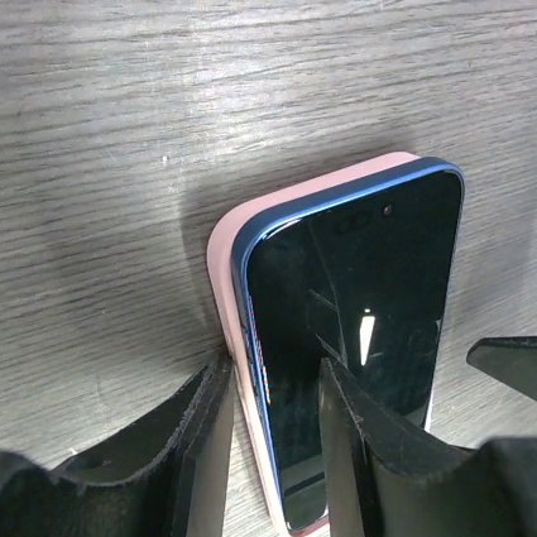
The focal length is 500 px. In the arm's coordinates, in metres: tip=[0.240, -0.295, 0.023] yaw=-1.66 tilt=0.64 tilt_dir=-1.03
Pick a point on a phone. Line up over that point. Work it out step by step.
Phone: pixel (330, 265)
Spot straight below the gripper: (274, 366)
Gap right in the picture ≈ 0.011 m
Gap up in the picture ≈ 0.035 m
Picture right, in the arm's axes = (cos(yaw), sin(yaw)) = (cos(-1.66), sin(-1.66)) = (-0.089, -0.996)
Picture up, in the arm's axes = (-sin(yaw), cos(yaw)) = (0.996, -0.089)
Move = gap right · picture right + gap up · picture up = 0.011 · (-0.089, -0.996) + 0.035 · (0.996, -0.089) = (0.034, -0.014) m
Goal = tip + move = (0.240, -0.295) + (0.034, -0.014) = (0.274, -0.309) m
Length of the move = √(0.034² + (-0.014)²) = 0.037 m
Already lined up (within 0.02 m)? 0.037 ≥ 0.02, so no
